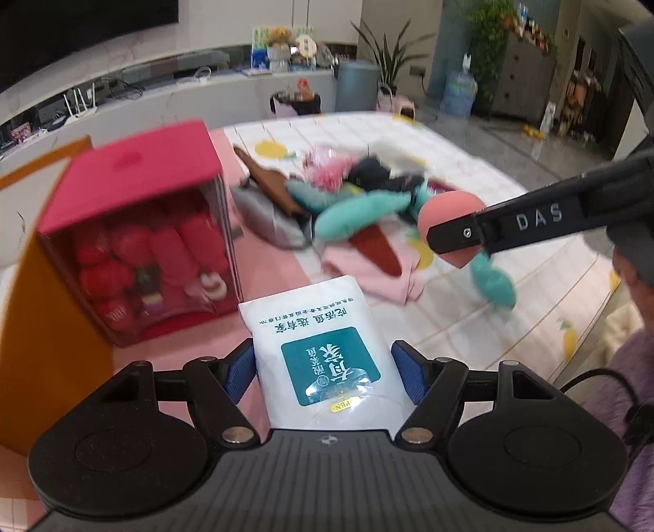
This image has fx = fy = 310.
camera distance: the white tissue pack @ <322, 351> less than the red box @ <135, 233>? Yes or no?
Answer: Yes.
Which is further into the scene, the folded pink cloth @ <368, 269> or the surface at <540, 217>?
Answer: The folded pink cloth @ <368, 269>.
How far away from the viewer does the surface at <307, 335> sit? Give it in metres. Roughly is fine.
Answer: 0.13 m.
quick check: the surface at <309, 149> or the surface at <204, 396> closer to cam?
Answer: The surface at <204, 396>.
